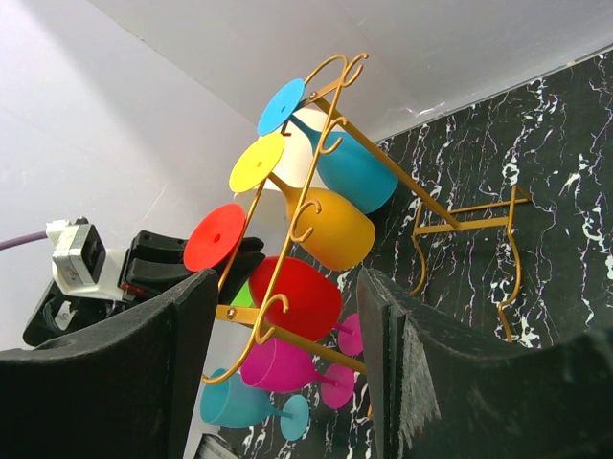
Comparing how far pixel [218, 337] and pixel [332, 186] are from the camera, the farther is pixel [218, 337].
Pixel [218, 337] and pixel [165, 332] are 32 inches apart.
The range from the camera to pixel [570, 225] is 18 inches.
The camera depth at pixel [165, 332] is 4 inches.
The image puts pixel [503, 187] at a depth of 22 inches.
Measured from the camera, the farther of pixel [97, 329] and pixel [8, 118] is pixel [8, 118].
